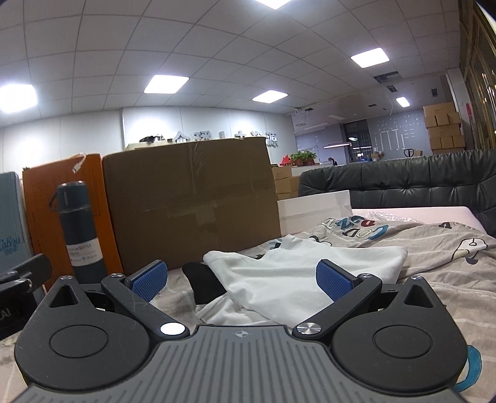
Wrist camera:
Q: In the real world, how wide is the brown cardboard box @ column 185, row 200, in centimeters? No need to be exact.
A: approximately 25 cm
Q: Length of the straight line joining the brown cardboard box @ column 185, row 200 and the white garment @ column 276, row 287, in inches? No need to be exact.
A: approximately 12 in
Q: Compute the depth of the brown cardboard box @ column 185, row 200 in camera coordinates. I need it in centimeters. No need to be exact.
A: approximately 47 cm
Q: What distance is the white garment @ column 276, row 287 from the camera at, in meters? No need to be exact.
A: approximately 0.25 m
